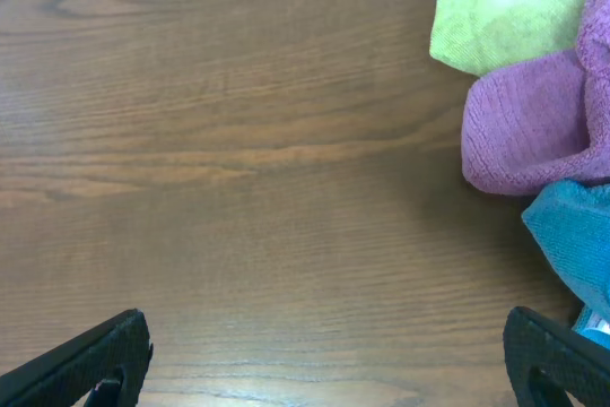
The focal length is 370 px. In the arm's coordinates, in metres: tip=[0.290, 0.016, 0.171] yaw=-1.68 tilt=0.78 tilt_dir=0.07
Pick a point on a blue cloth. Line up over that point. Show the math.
Blue cloth: at (609, 227)
Spot straight below the gripper: (363, 331)
Offset right in the image: about 0.138 m
Offset up in the image: about 0.054 m
Image right, in the arm's axes = (cos(yaw), sin(yaw)) = (cos(-1.68), sin(-1.68)) = (-0.109, -0.994)
Image up, in the arm's axes = (-sin(yaw), cos(yaw)) = (0.994, -0.109)
Move = offset right * image right + offset up * image up = 0.138 * (-0.109, -0.994) + 0.054 * (0.994, -0.109) = (0.039, -0.143) m
Goal = tip + move = (0.290, 0.016) + (0.039, -0.143) = (0.329, -0.127) m
Length of the move = sqrt(0.039^2 + (-0.143)^2) = 0.148 m
Lined up to begin with (within 0.02 m)? 0.148 >= 0.02, so no
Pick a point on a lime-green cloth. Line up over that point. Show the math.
Lime-green cloth: at (490, 33)
Spot straight below the gripper: (363, 331)
Offset right in the image: about 0.109 m
Offset up in the image: about 0.225 m
Image right, in the arm's axes = (cos(yaw), sin(yaw)) = (cos(-1.68), sin(-1.68)) = (-0.109, -0.994)
Image up, in the arm's axes = (-sin(yaw), cos(yaw)) = (0.994, -0.109)
Move = offset right * image right + offset up * image up = 0.109 * (-0.109, -0.994) + 0.225 * (0.994, -0.109) = (0.212, -0.133) m
Goal = tip + move = (0.290, 0.016) + (0.212, -0.133) = (0.502, -0.117) m
Length of the move = sqrt(0.212^2 + (-0.133)^2) = 0.250 m
Lined up to begin with (within 0.02 m)? 0.250 >= 0.02, so no
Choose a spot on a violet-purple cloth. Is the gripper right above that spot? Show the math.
Violet-purple cloth: at (576, 112)
Spot straight below the gripper: (363, 331)
Offset right in the image: about 0.159 m
Offset up in the image: about 0.151 m
Image right, in the arm's axes = (cos(yaw), sin(yaw)) = (cos(-1.68), sin(-1.68)) = (-0.109, -0.994)
Image up, in the arm's axes = (-sin(yaw), cos(yaw)) = (0.994, -0.109)
Move = offset right * image right + offset up * image up = 0.159 * (-0.109, -0.994) + 0.151 * (0.994, -0.109) = (0.133, -0.175) m
Goal = tip + move = (0.290, 0.016) + (0.133, -0.175) = (0.423, -0.159) m
Length of the move = sqrt(0.133^2 + (-0.175)^2) = 0.220 m
Lined up (within 0.02 m)? 0.220 >= 0.02, so no
